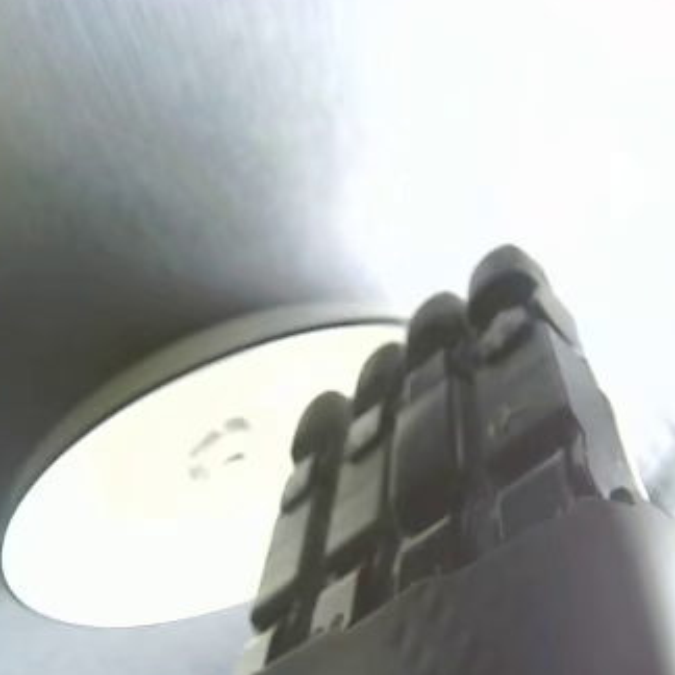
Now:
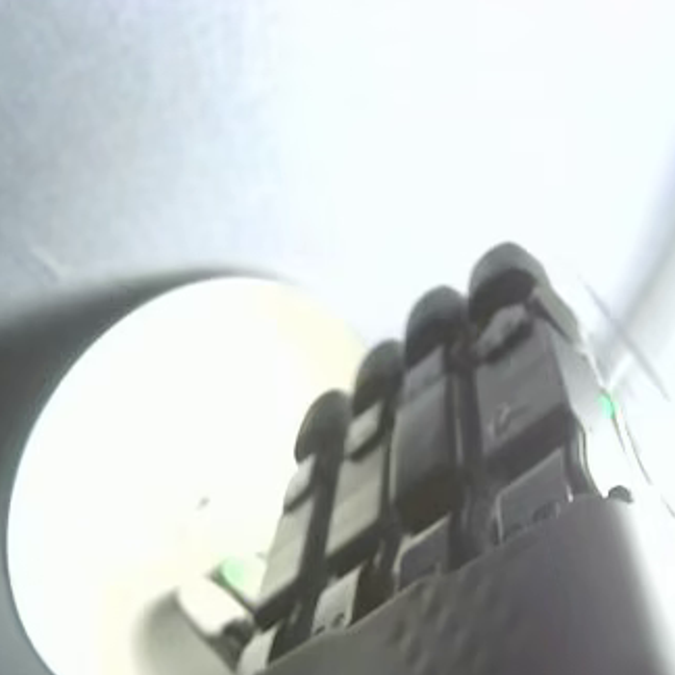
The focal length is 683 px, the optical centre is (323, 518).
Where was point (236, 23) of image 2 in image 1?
[373, 211]
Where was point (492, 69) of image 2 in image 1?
[586, 234]
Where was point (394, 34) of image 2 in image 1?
[504, 211]
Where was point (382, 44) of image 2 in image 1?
[492, 220]
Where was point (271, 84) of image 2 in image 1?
[396, 255]
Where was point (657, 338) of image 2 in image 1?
out of view
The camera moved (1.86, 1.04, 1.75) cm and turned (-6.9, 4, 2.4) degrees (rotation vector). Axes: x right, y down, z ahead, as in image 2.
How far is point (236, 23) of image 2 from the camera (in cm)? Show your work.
Same point in image 1: (373, 211)
Lens distortion: small
Without the rotation = (373, 211) rotated by (6.9, -4, -2.4) degrees = (311, 106)
Shift in y = 106 - 23 = 83 px
Pixels from centre = 106 - 518 = -412 px
Depth = (focal length * move down - pixels from centre * move ahead) / shift = (683 * 1.04 - (-412) * 1.75) / 83 = (710.32 - (-721)) / 83 = 1431.32 / 83 = 17.2 cm
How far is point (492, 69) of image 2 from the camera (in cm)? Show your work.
Same point in image 1: (586, 234)
Lens distortion: small
Without the rotation = (586, 234) rotated by (6.9, -4, -2.4) degrees = (532, 130)
Shift in y = 130 - 69 = 61 px
Pixels from centre = 130 - 518 = -388 px
Depth = (focal length * move down - pixels from centre * move ahead) / shift = (683 * 1.04 - (-388) * 1.75) / 61 = (710.32 - (-679)) / 61 = 1389.32 / 61 = 22.8 cm
